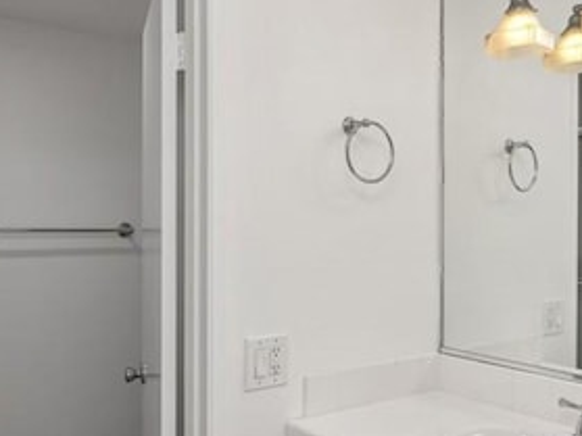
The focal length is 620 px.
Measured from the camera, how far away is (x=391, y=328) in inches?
70.0

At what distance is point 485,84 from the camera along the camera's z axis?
183cm

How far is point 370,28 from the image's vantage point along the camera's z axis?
174 cm

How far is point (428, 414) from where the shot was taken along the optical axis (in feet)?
5.37

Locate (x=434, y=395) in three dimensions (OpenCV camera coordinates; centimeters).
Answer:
(42, 52, 183)

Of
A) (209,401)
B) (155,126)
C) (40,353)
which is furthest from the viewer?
(40,353)

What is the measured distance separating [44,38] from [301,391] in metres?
2.02

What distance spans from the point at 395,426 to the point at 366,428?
3.0 inches

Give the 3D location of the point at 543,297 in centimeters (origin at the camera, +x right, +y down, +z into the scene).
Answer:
(70, 22, 173)

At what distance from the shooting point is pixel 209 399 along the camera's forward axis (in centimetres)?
144

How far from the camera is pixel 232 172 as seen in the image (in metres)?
1.47

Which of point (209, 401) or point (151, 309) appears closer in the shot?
point (209, 401)

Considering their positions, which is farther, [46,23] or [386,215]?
[46,23]

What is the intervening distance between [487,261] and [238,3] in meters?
1.02

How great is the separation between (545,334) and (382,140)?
693mm

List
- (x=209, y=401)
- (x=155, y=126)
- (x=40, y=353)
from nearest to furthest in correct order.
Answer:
1. (x=209, y=401)
2. (x=155, y=126)
3. (x=40, y=353)

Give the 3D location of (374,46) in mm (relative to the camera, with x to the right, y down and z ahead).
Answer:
(232, -478, 1750)

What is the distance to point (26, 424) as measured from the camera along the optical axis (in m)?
2.66

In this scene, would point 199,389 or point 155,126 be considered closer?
point 199,389

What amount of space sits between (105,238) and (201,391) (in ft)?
5.26

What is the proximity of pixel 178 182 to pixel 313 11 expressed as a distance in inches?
22.4

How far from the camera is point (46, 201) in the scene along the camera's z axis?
273cm

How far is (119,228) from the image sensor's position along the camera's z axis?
2.87 m
